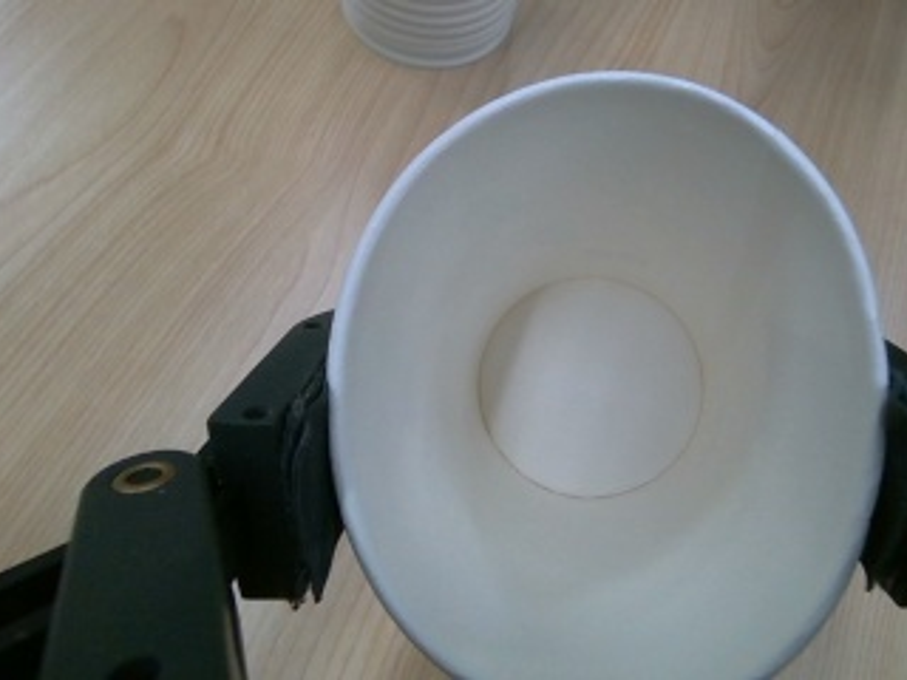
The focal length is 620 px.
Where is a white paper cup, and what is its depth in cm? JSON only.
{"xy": [596, 213], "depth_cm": 10.8}
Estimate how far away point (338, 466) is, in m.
0.079
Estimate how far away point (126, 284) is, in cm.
20.0
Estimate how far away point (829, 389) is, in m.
0.086
